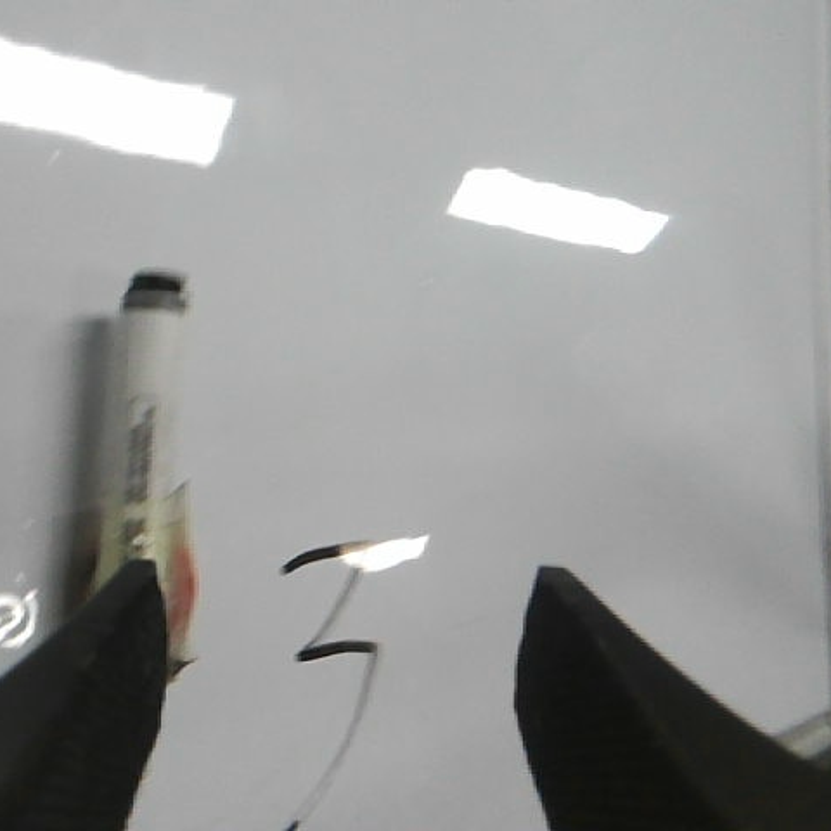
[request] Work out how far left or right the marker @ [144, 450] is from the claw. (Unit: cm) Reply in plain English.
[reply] Relative to the jaws, the side-to-side position of the marker @ [144, 450] is 4.5cm left.
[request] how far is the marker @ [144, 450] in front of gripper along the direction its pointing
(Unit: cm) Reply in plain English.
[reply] Along where the gripper points, the separation between its tips and the marker @ [144, 450] is 7.8cm.
